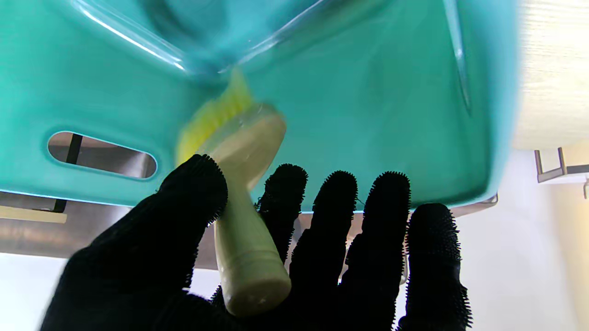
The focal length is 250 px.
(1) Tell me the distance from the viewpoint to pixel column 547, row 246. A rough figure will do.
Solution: 38 cm
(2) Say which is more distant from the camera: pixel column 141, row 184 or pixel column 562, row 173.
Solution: pixel column 562, row 173
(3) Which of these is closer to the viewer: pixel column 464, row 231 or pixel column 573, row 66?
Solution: pixel column 573, row 66
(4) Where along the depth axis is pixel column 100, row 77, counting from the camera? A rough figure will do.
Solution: 20 cm
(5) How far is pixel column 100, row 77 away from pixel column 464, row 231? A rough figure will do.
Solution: 49 cm
